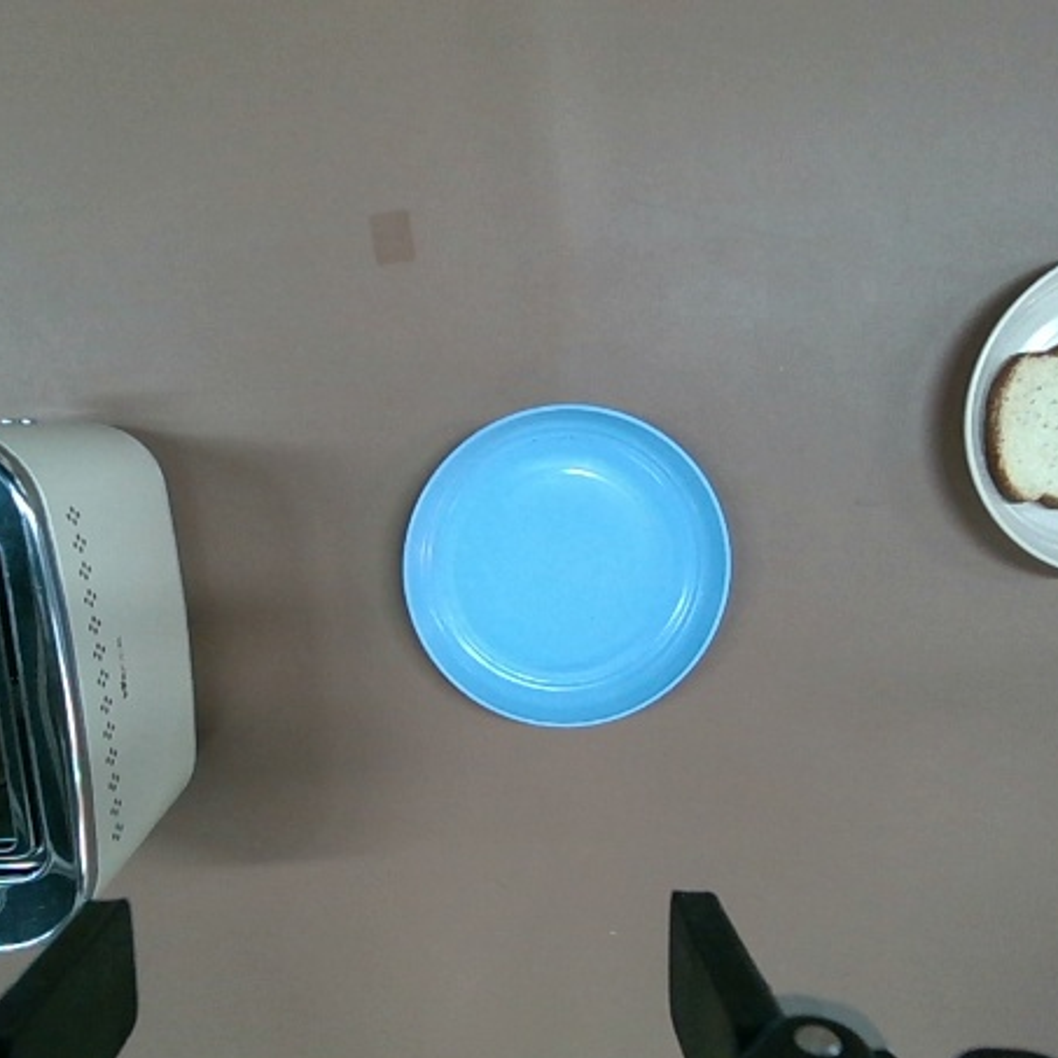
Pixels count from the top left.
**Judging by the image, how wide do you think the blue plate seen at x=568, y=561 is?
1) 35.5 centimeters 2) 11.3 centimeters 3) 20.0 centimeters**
3)

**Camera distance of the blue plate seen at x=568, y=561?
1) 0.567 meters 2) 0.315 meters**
1)

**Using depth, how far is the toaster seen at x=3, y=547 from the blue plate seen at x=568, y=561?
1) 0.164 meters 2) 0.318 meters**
2)

